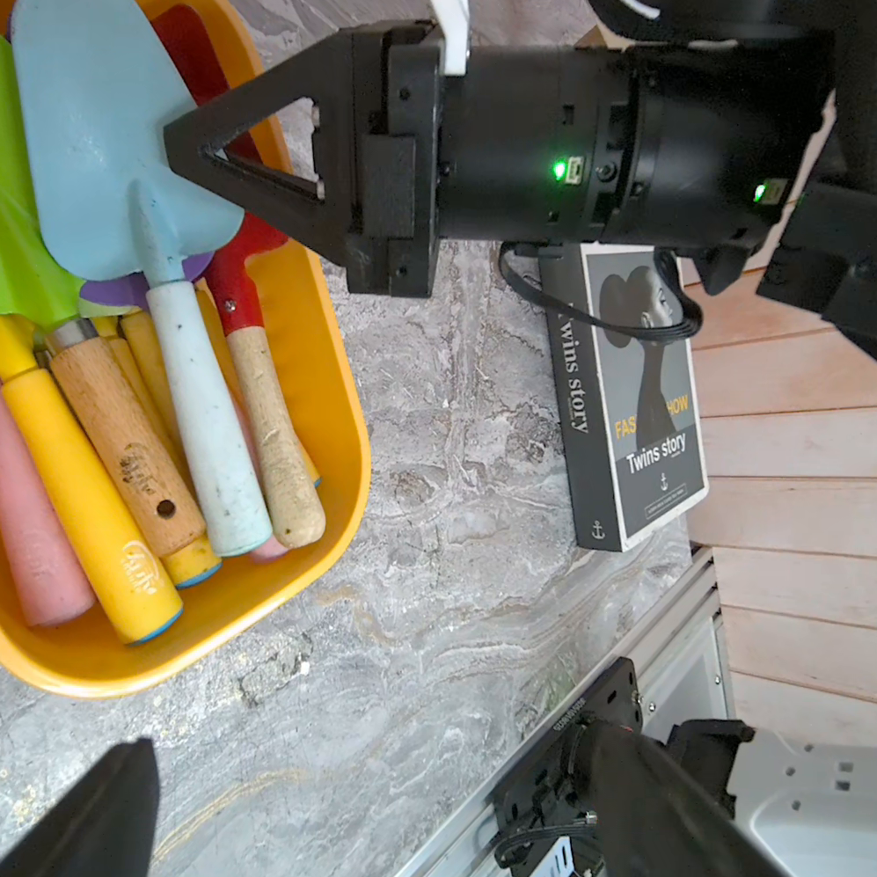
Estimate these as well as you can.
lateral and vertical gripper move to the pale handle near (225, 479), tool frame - left: 2.3 inches, then down: 1.3 inches
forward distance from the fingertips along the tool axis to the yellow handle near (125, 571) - 4.2 inches
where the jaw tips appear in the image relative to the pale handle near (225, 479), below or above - below
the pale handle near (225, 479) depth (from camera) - 9.1 inches
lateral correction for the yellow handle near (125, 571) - left
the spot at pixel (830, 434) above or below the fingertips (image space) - above
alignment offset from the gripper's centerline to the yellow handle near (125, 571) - left: 3.6 inches, then down: 2.1 inches
